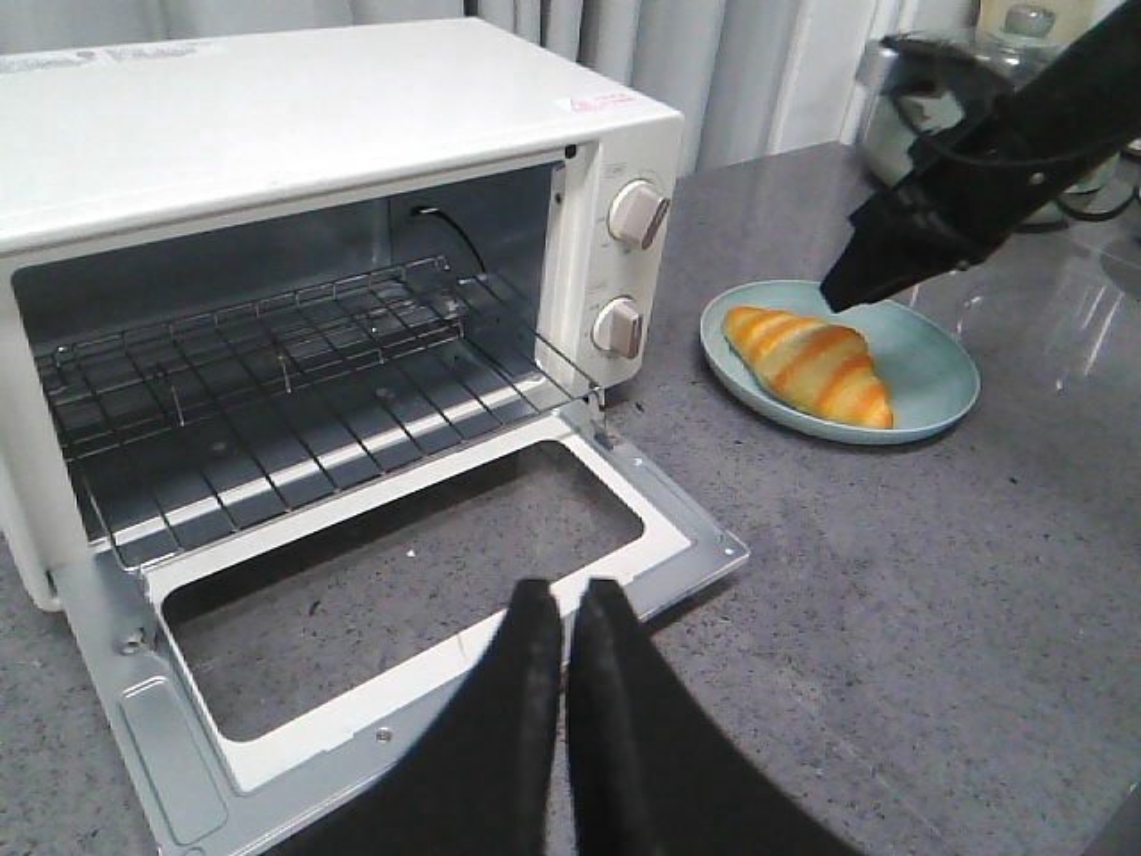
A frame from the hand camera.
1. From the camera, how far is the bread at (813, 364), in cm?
~59.8 centimetres
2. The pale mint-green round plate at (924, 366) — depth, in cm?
~67.0 centimetres
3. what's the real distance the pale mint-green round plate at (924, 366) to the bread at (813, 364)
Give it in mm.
~125 millimetres
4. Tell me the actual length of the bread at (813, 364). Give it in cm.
~11.6 centimetres
